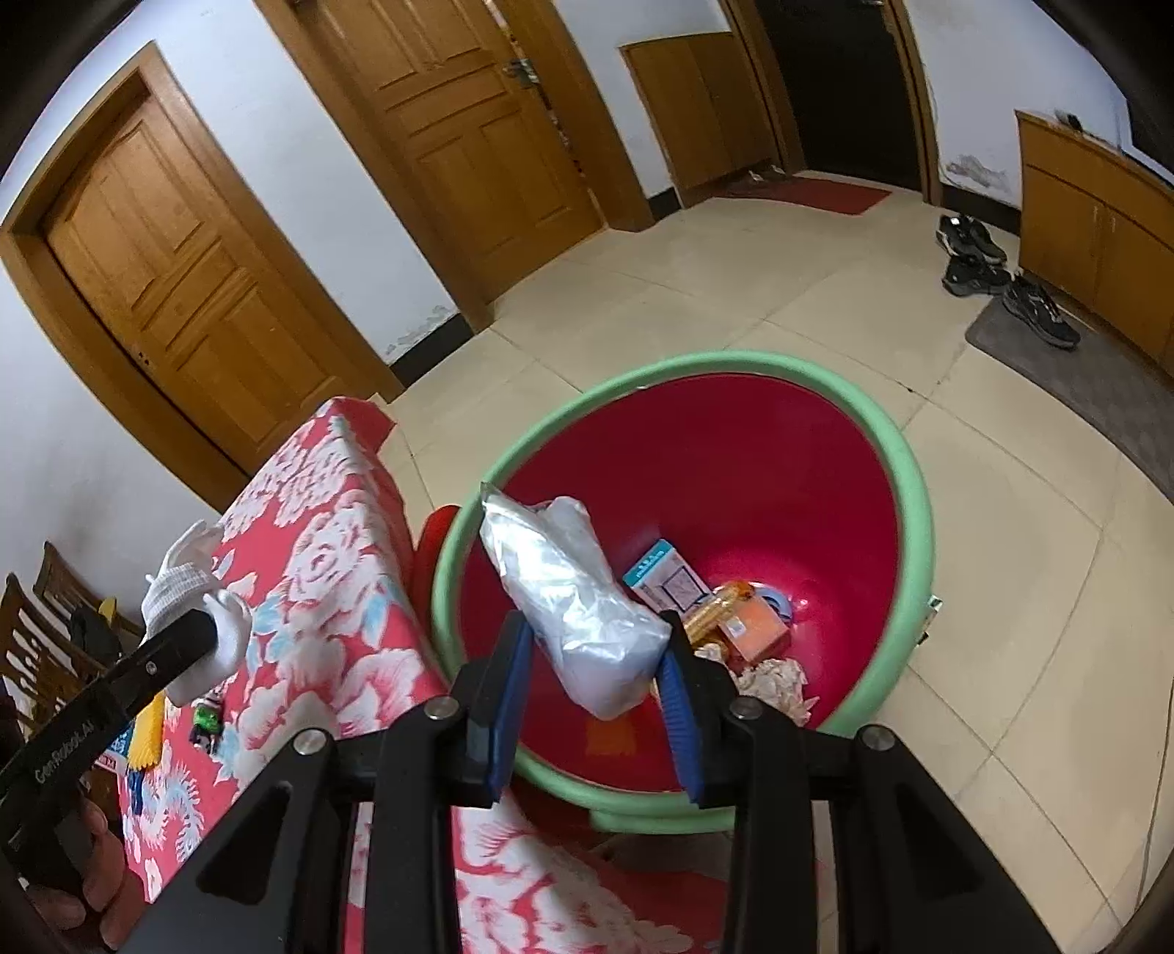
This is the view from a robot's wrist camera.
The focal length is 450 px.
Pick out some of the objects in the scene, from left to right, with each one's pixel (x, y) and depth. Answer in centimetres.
- blue and white box: [661, 578], 38.0 cm
- orange small box: [755, 630], 34.2 cm
- crumpled white tissue: [778, 683], 31.6 cm

